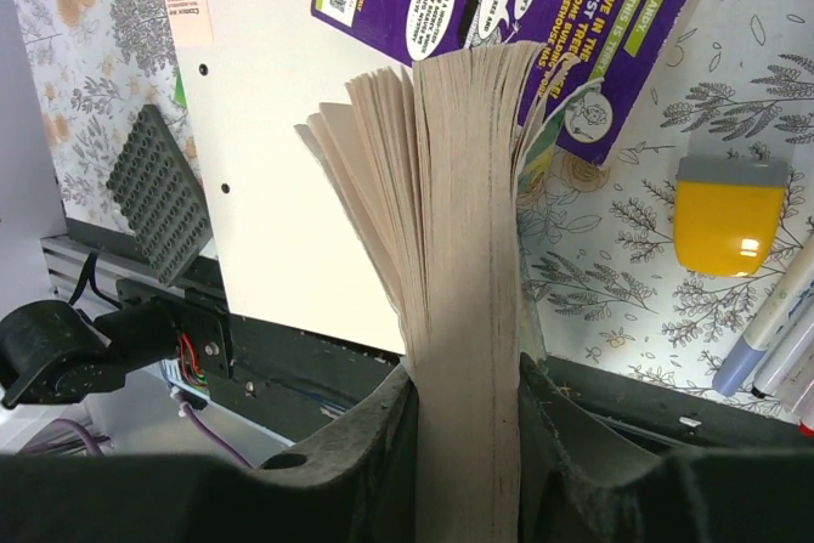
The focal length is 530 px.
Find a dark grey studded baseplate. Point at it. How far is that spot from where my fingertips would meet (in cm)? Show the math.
Where the fingertips would meet: pixel (468, 362), depth ≈ 14.9 cm
Dark grey studded baseplate: pixel (153, 185), depth ≈ 48.8 cm
Forward = object depth − fingertip depth = 48.8 − 14.9 = 33.9 cm
Right of the fingertips ≈ -29.7 cm
Down from the fingertips ≈ -12.4 cm
Straight-line distance = √(forward² + right² + down²) = √(33.9² + (-29.7)² + (-12.4)²) = 46.7 cm
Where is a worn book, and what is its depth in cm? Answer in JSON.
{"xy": [418, 148], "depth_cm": 11.8}
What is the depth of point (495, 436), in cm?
11.3
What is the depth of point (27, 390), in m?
0.43
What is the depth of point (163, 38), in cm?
43.9
